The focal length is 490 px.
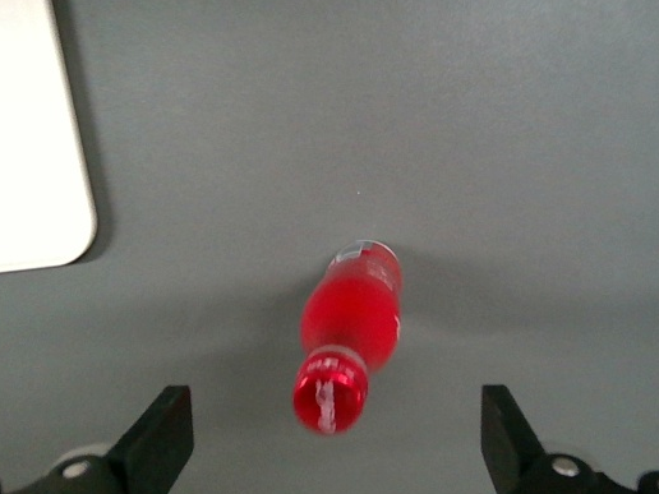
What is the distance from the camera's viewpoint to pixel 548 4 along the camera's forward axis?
12.00 inches

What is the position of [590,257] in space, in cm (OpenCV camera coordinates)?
(18.4, 0.7, 33.5)

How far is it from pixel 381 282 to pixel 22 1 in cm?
31.1

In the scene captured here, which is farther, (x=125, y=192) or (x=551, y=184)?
(x=125, y=192)

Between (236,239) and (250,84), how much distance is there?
4.29 inches

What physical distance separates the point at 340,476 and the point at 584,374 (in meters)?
0.20

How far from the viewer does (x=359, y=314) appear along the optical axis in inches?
9.01

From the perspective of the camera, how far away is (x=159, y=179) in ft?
1.17

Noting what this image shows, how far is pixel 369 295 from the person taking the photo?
24.4 cm

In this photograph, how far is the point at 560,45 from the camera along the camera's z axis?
30.9 centimetres

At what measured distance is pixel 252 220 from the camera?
0.36 meters

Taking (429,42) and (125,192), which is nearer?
(429,42)

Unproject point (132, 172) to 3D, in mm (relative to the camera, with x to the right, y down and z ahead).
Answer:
(-140, -53, 358)

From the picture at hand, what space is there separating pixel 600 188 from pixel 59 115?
38.1 cm

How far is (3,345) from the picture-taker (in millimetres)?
397

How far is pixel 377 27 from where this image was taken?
0.32 metres

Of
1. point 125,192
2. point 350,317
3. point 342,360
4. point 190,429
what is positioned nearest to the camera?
point 190,429

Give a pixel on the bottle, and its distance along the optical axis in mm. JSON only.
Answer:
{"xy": [353, 323], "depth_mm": 223}

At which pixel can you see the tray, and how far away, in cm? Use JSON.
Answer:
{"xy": [5, 110], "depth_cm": 35.7}
